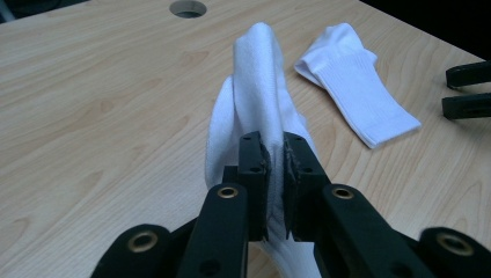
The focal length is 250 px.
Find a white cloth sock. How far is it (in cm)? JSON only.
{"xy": [336, 63], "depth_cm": 27.1}
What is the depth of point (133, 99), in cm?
23.7
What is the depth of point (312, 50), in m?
0.278
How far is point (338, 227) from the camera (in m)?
0.060
